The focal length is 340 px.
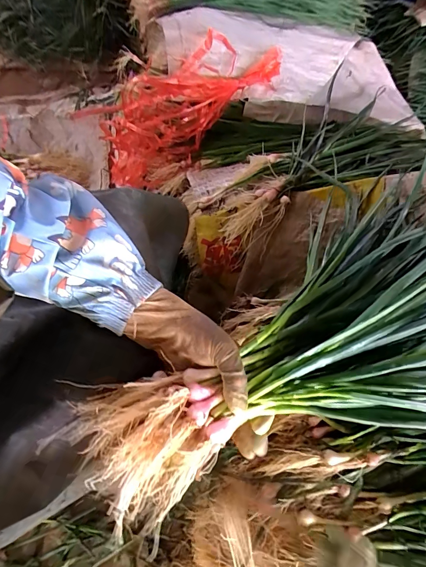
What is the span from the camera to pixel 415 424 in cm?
32.0

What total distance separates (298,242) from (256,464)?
323 mm

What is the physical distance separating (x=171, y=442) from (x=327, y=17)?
1.066 meters

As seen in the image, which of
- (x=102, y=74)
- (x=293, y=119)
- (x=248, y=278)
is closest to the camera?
(x=248, y=278)

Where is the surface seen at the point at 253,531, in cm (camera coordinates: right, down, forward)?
(4.4, 27.5, 37.9)

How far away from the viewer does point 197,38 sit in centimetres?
66.2

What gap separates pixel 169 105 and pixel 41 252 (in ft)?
1.872

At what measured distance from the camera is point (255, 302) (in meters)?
0.478

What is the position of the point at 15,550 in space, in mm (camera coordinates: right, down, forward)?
(-331, 448, 573)

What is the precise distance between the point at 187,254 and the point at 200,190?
133mm

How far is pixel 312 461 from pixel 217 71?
0.701 metres

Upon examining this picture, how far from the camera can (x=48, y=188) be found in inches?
13.39

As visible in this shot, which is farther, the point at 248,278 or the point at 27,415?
the point at 248,278

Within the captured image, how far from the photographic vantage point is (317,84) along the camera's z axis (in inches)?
30.76

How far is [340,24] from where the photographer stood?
0.890 meters

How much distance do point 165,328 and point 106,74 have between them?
41.08 inches

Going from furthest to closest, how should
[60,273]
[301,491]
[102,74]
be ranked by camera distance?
1. [102,74]
2. [301,491]
3. [60,273]

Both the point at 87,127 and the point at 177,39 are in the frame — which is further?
the point at 87,127

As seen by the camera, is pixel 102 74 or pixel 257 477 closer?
pixel 257 477

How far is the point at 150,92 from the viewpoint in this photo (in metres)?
0.729

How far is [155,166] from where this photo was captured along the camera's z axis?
760 millimetres

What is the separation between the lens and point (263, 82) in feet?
2.356

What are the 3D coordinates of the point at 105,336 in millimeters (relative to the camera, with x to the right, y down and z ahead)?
(-113, 56, 359)
